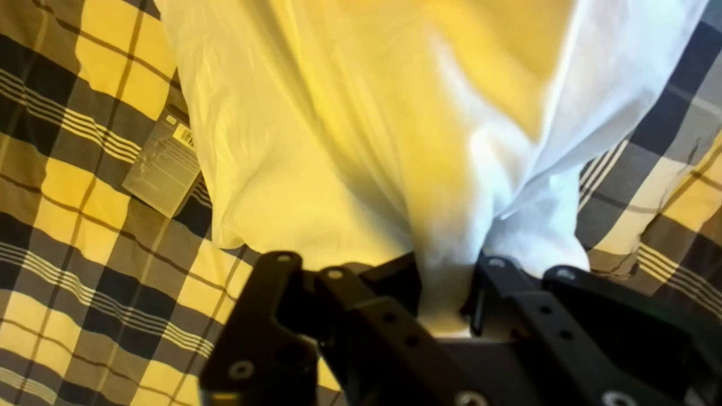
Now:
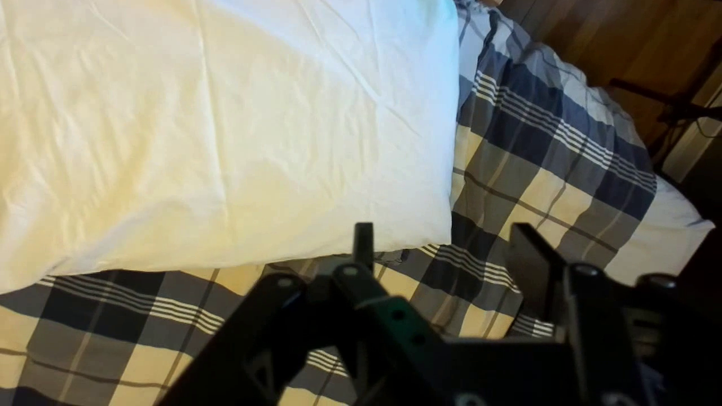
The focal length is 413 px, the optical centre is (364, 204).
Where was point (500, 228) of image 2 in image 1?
out of view
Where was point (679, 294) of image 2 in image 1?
on the gripper
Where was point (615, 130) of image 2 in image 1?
out of view
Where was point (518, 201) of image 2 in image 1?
out of view
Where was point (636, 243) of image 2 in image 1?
out of view
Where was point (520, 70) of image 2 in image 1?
out of view
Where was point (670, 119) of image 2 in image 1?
out of view
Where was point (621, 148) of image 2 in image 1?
out of view
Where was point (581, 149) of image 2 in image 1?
out of view
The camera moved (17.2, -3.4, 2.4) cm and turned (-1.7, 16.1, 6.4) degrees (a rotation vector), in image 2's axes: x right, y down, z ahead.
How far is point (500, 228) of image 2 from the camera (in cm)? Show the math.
In image 1: out of view, so can't triangulate
Estimated depth ≈ 82.8 cm
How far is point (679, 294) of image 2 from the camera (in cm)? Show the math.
In image 1: it moves with the camera, so can't triangulate
Estimated depth ≈ 11.0 cm
